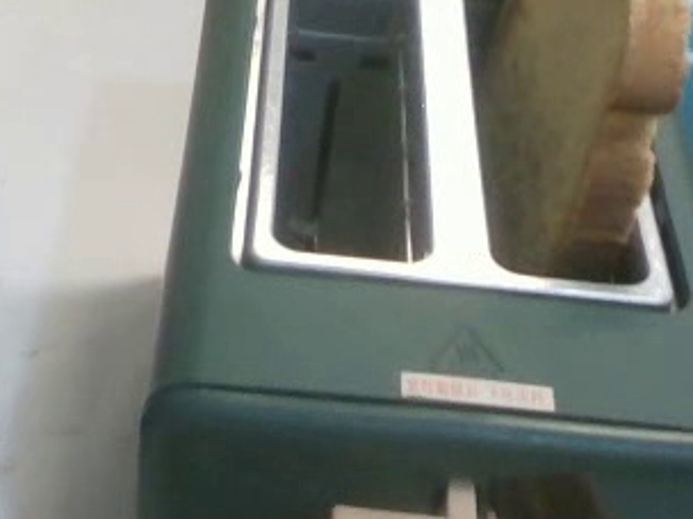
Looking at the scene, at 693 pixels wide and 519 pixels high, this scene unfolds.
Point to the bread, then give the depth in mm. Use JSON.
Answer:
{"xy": [586, 51], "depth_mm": 316}

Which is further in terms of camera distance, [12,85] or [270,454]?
[12,85]

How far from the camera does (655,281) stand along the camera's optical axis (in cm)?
29.8

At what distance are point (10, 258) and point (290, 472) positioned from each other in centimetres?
28.4

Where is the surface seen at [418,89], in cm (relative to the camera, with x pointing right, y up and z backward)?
(1.8, 4.2, -34.5)

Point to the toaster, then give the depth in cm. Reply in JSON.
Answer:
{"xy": [299, 440], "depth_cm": 26.0}

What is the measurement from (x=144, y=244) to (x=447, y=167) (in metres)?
0.241

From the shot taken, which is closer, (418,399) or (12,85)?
(418,399)

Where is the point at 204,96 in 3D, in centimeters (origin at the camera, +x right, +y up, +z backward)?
(-3.5, 4.0, -33.6)

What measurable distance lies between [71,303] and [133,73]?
159 millimetres

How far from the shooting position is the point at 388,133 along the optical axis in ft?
1.351

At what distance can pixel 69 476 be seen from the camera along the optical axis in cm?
44.1

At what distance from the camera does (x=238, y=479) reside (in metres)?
0.266

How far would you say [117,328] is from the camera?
19.58 inches

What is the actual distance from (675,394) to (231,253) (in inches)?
3.73

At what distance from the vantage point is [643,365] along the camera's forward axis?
0.279 meters

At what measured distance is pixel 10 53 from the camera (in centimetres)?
62.7

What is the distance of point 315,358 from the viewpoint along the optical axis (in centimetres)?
26.8

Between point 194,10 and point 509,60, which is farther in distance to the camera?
point 194,10
